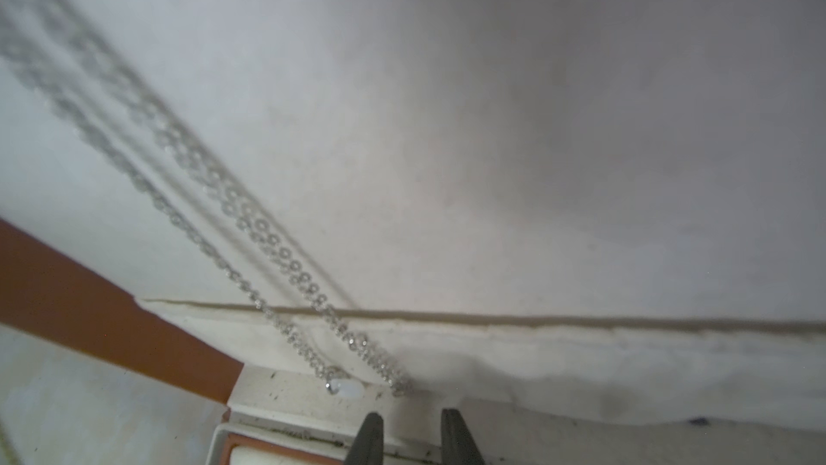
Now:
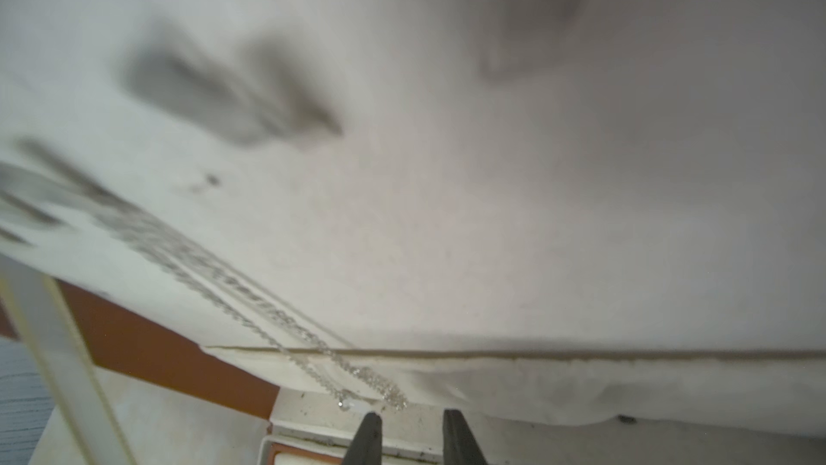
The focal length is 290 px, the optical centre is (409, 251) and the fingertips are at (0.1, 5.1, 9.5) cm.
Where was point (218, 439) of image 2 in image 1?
[157, 427]
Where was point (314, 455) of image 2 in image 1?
[285, 451]
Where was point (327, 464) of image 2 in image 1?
[302, 463]
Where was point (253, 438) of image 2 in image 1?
[202, 427]
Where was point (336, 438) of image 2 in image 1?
[315, 430]
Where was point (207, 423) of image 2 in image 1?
[143, 406]
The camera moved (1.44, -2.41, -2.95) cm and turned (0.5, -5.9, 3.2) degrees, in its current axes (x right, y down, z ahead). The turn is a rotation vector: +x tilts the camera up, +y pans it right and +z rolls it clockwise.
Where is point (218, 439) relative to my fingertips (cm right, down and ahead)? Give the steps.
In image 1: (157, 427)
Lens distortion: small, but non-square pixels can throw off triangulation
Depth ≈ 25.1 cm
Right of the camera ≈ -16.6 cm
Down from the camera ≈ 15.1 cm
Offset = (right, down, depth) - fingertips = (-16.6, 15.1, 25.1) - (0.1, 5.1, 9.5) = (-16.7, 10.0, 15.6) cm
Between the fingers? no
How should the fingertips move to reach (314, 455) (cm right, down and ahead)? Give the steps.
In image 1: (285, 451)
Lens distortion: small, but non-square pixels can throw off triangulation
Depth ≈ 14.3 cm
Right of the camera ≈ -4.7 cm
Down from the camera ≈ 9.4 cm
Offset = (right, down, depth) - fingertips = (-4.7, 9.4, 14.3) - (0.1, 5.1, 9.5) = (-4.8, 4.3, 4.8) cm
Between the fingers? no
